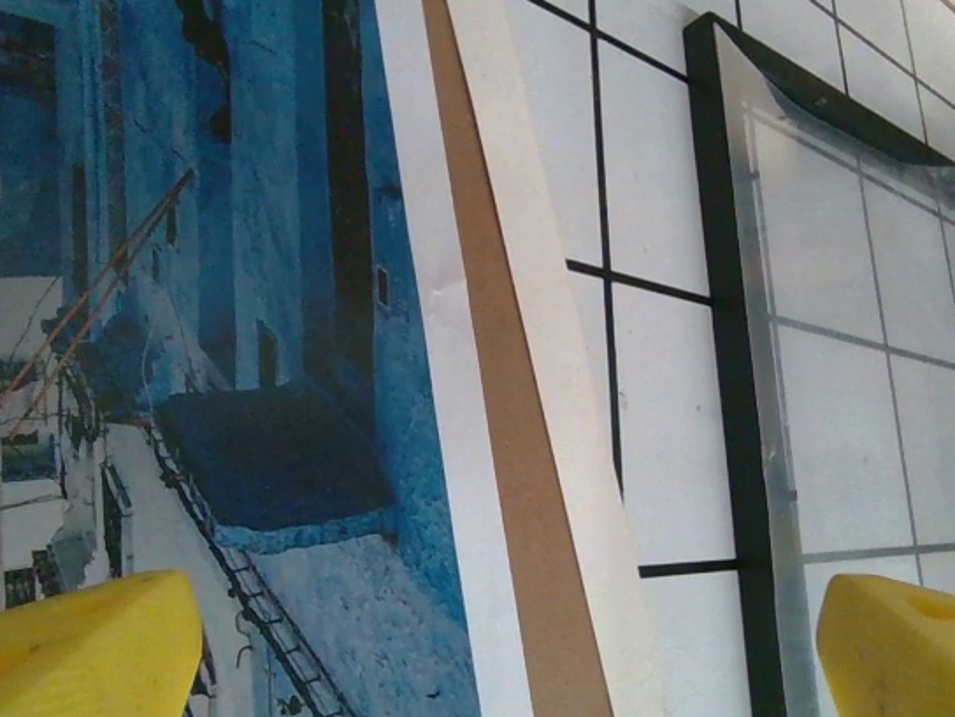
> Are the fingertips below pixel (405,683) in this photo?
No.
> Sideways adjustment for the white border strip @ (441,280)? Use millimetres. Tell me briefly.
From here, 18mm to the left.
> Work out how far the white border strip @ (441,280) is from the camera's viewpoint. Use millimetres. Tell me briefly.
Around 199mm.
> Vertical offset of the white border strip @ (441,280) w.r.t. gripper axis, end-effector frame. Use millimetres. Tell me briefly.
You need 3mm up.
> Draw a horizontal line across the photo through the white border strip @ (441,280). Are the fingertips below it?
Yes.
